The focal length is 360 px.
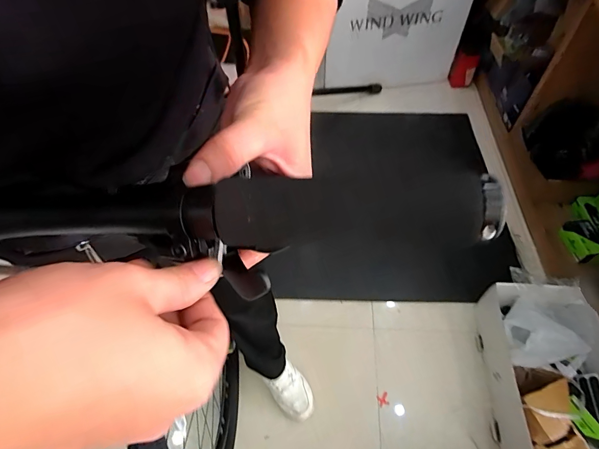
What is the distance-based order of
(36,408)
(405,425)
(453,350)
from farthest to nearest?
(453,350), (405,425), (36,408)

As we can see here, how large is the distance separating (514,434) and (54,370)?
3.841ft

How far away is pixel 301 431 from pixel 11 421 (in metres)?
1.077

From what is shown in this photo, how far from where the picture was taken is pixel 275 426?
102.1 centimetres

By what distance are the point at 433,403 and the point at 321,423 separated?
1.134ft

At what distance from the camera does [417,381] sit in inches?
43.82

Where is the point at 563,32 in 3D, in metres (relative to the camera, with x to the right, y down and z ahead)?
(0.942, -0.681, 1.317)

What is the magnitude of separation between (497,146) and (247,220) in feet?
6.042

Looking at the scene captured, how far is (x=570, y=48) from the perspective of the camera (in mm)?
1234

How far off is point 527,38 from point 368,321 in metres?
1.376

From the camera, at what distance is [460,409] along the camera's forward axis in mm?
1060

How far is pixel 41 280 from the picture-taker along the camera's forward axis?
120 millimetres

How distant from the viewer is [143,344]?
12.8cm

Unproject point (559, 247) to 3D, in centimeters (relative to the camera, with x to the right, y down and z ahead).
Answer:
(92.9, 8.5, 128.6)

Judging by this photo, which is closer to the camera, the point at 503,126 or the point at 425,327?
the point at 425,327

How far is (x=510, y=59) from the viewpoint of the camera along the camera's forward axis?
5.277 ft

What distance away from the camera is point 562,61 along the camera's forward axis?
49.97 inches

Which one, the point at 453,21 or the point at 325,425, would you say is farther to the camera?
the point at 453,21

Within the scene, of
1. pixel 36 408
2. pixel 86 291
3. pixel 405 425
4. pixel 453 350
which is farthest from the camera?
pixel 453 350

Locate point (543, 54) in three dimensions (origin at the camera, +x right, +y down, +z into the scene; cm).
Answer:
(99.0, -68.5, 149.8)

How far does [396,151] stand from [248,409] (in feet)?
4.221

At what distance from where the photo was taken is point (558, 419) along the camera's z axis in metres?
0.862

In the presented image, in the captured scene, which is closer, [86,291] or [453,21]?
[86,291]
